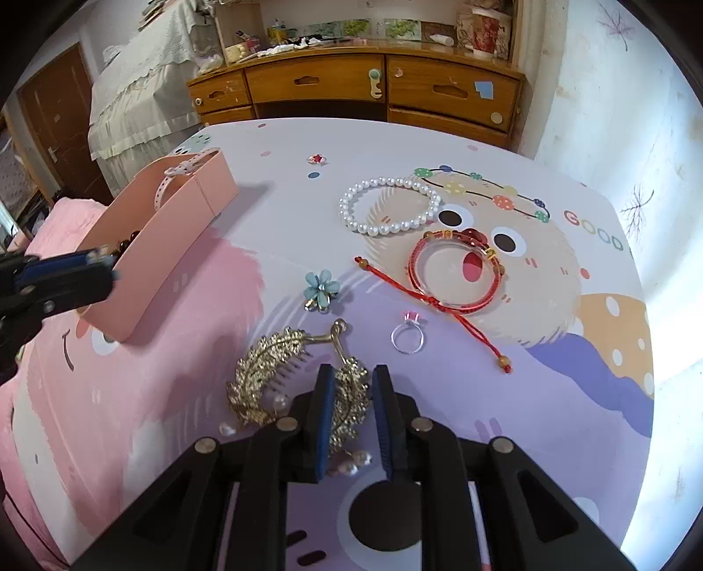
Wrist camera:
What's the difference between how far the spot at (467, 263) is and how far the spot at (471, 413) is from the camera?
46 millimeters.
Which has the lower depth value, the spot at (179, 161) or the spot at (135, 264)?
The spot at (135, 264).
which of the spot at (218, 252) and the spot at (409, 387) does the camera see from farther away
The spot at (218, 252).
How far from the camera would you say the spot at (295, 251) is?
179 millimeters.
